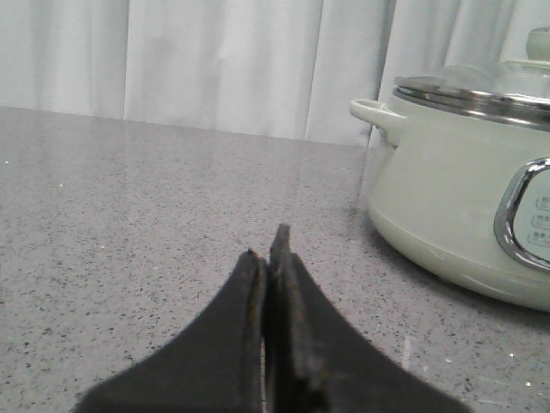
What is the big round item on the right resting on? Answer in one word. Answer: Countertop
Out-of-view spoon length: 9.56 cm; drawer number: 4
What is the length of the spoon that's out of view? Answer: 9.56 cm
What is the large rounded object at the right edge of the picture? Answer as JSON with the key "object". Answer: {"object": "cooking pot with a lid"}
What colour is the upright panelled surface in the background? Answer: White
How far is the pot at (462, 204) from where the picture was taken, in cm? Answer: about 30.5 cm
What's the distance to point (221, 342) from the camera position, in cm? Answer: about 7.4 cm
